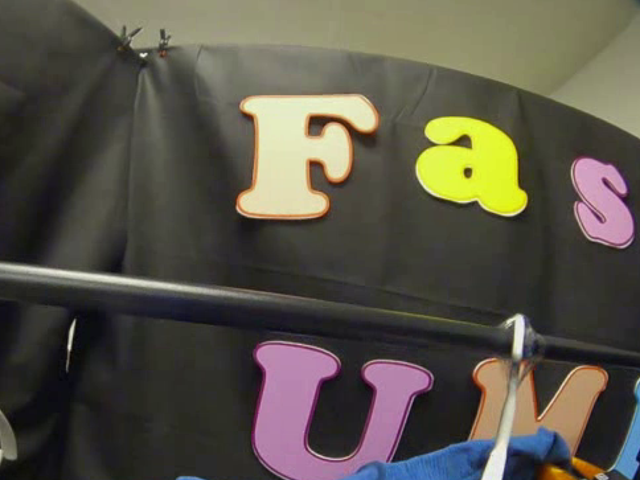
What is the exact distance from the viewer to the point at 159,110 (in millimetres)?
911

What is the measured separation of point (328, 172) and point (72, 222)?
0.489 m

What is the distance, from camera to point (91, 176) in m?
0.746

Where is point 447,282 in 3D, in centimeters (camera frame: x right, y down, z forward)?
(22.8, 7.1, 72.2)

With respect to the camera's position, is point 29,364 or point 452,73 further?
point 452,73

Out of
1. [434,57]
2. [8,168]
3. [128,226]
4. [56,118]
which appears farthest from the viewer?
[434,57]

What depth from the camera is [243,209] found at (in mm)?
793

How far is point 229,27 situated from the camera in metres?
1.040

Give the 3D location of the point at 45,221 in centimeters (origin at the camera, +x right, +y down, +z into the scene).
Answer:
(-45.1, -5.3, 60.5)

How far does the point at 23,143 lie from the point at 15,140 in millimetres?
20

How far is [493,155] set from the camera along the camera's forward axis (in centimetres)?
79.7

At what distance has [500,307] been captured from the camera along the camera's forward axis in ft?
2.301

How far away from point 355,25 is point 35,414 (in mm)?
1293

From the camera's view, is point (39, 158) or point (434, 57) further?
point (434, 57)

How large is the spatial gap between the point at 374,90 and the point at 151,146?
0.512m

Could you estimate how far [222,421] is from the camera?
66.4 centimetres

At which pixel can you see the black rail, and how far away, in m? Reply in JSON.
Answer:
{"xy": [206, 306], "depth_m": 0.158}

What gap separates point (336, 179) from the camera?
80.0cm
